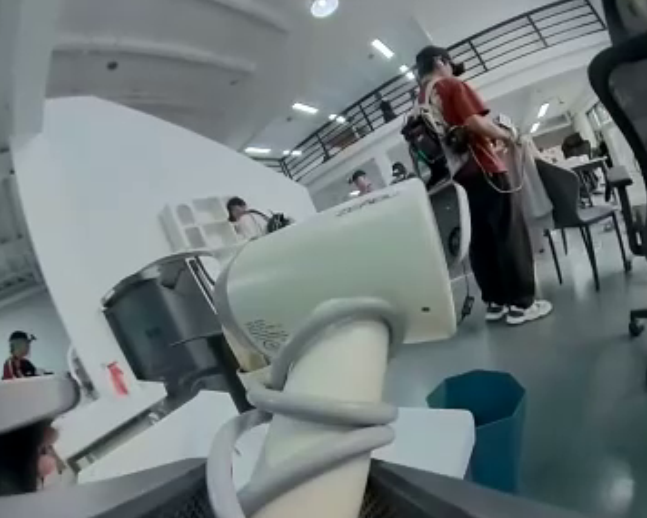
> Find out if the surface at (153, 206) is farther than 6.6 ft from the camera
yes
> Work out how far the surface at (506, 153) is from the camera's viewpoint. Give it in feet.
4.3
> Is the surface at (328, 271) nearer than 0.77 ft to the camera or not?
yes
> From where this photo was taken, how far away is the surface at (326, 135)? Give it in feet.
23.5
